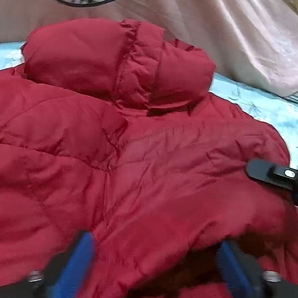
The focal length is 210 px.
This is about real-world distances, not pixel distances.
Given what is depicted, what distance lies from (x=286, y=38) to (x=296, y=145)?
252 mm

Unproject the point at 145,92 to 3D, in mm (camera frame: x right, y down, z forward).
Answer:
(-5, -66, 250)

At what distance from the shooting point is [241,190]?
15.1 centimetres

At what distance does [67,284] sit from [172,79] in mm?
242

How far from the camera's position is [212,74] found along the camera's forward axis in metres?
0.293

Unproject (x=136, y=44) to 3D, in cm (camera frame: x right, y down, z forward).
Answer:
(-1.5, -12.6, 24.0)

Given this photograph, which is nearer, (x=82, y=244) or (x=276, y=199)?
(x=82, y=244)

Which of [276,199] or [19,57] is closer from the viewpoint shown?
[276,199]

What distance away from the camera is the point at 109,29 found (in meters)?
0.225

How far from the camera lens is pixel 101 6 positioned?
26.6cm

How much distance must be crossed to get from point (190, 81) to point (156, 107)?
58 millimetres

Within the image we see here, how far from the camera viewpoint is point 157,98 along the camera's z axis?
26.2 cm

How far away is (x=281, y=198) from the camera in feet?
0.485

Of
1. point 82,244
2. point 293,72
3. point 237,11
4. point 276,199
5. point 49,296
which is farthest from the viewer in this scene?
point 293,72

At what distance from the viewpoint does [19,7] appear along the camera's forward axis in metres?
0.223

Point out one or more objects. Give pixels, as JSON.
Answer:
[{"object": "puffy red hooded jacket", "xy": [10, 166]}]

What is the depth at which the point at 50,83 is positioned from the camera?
0.691ft

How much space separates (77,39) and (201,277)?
263 mm
